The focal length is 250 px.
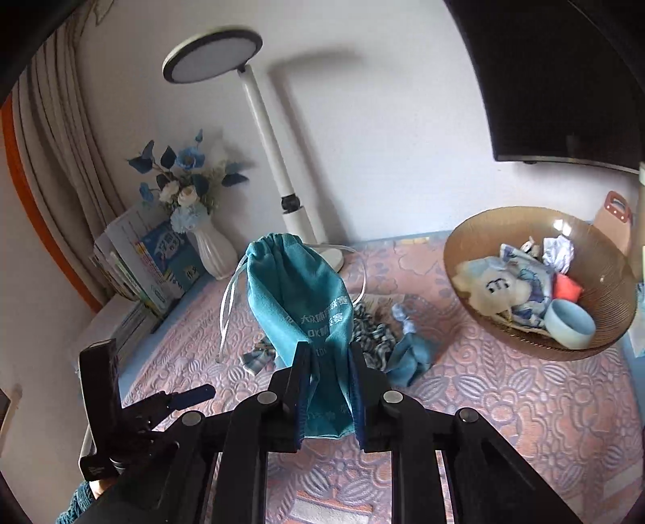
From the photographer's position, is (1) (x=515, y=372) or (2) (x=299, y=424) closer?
(2) (x=299, y=424)

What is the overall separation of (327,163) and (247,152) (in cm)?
17.8

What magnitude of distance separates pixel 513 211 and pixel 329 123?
13.80 inches

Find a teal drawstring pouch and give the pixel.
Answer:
(300,310)

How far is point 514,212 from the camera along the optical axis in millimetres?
288

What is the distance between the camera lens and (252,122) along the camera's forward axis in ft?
1.359

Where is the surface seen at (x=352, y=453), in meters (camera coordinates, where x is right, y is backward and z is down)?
(0.025, -0.194, 0.157)

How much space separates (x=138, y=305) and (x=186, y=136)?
471 mm

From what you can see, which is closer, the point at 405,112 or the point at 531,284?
the point at 531,284

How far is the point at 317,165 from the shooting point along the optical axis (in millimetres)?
449

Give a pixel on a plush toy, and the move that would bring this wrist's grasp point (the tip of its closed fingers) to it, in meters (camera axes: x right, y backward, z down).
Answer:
(491, 288), offset (0.169, -0.085, -0.033)

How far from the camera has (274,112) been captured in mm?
393

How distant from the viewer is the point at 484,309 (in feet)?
0.691

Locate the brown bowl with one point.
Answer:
(605, 330)

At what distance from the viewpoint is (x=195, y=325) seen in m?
0.454

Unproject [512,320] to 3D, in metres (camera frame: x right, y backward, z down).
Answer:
(0.191, -0.200, 0.036)

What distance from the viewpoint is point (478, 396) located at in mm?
190

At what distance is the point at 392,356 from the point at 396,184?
339mm

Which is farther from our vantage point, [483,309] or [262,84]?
[262,84]

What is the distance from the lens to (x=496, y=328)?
0.566 feet
